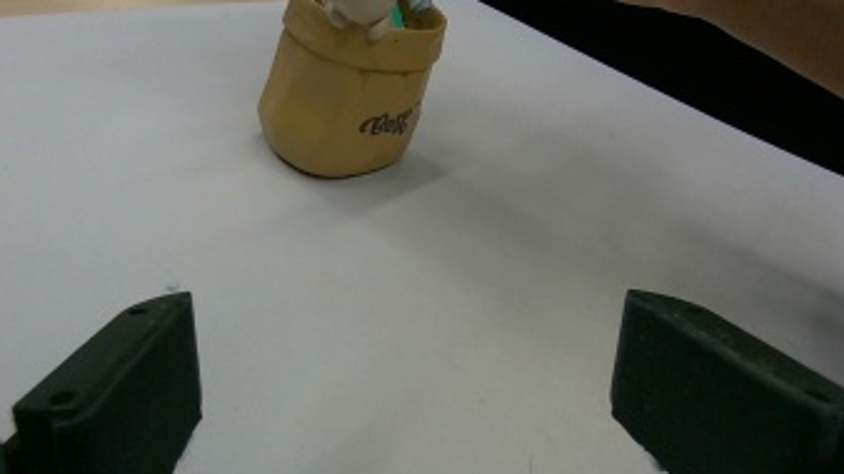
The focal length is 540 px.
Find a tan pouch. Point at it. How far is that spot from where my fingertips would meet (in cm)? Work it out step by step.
Where the fingertips would meet: pixel (410, 318), depth ≈ 11.4 cm
Tan pouch: pixel (353, 96), depth ≈ 24.9 cm
Ahead = object depth - fingertip depth = 24.9 - 11.4 = 13.5 cm
Right of the fingertips ≈ -1.5 cm
Down from the fingertips ≈ -9.3 cm
Straight-line distance = sqrt(ahead^2 + right^2 + down^2) = sqrt(13.5^2 + (-1.5)^2 + (-9.3)^2) = 16.5 cm
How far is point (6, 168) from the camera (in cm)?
23.0
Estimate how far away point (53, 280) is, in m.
0.193
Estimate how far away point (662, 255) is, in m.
0.303
